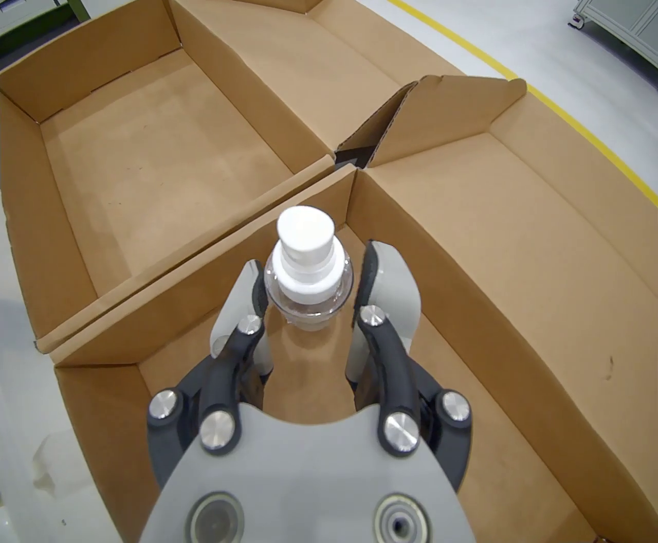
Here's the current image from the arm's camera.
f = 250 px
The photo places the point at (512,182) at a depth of 21.3 cm.
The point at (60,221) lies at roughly 21.0 cm from the camera.
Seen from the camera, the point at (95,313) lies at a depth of 13.5 cm.
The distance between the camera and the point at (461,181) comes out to 18.5 cm.
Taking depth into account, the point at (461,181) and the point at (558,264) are 9.4 cm apart.
